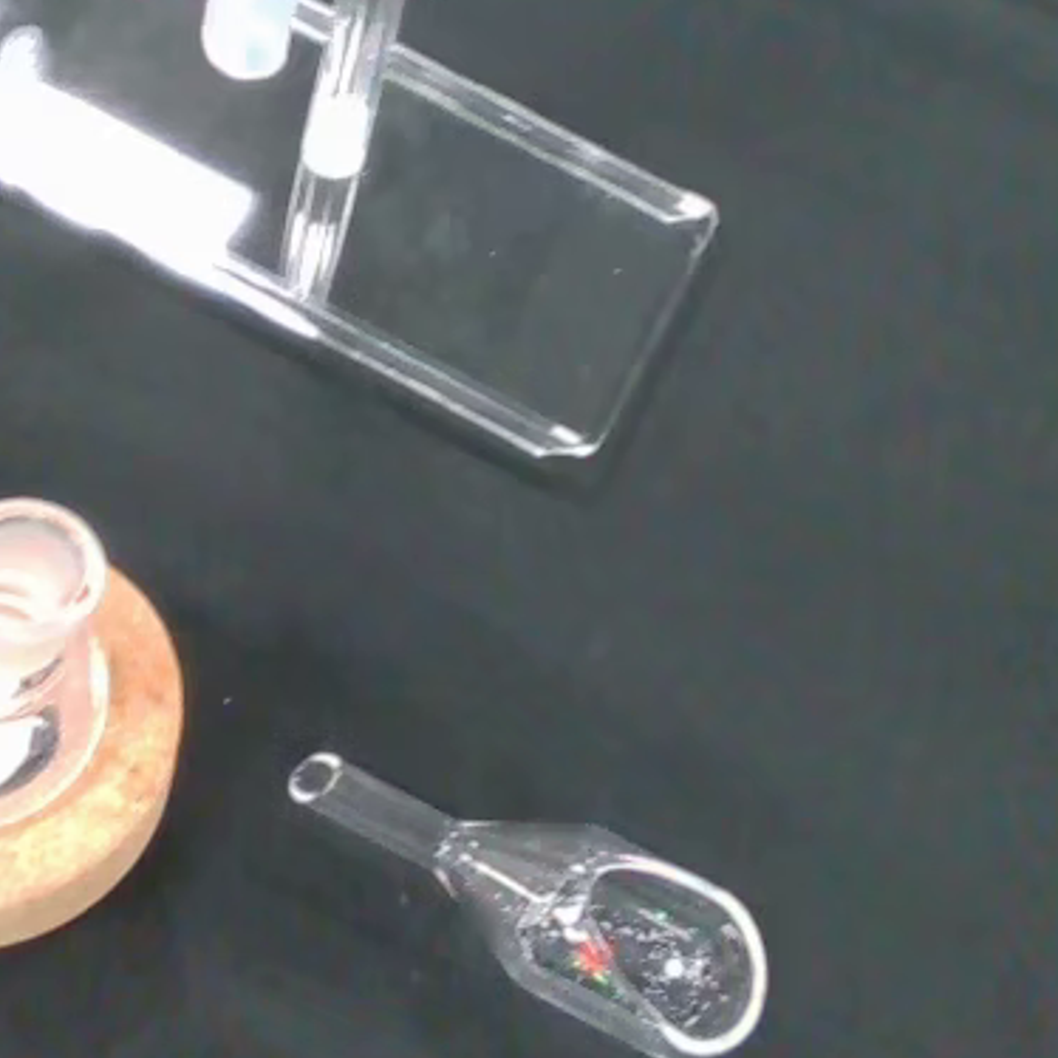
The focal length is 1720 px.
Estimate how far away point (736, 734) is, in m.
0.406
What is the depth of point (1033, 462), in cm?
46.9
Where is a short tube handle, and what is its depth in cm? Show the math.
Position in the image: (377, 807)
Edge pixels: (297, 770), (440, 845)
Size in pixels = √((440 − 297)² + (845 − 770)²) = 161 px
Physical size ≈ 3.5 cm
Distance = focal length × physical size ÷ size in pixels = 1720 × 3.5 ÷ 161 = 37.4 cm
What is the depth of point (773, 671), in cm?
41.7
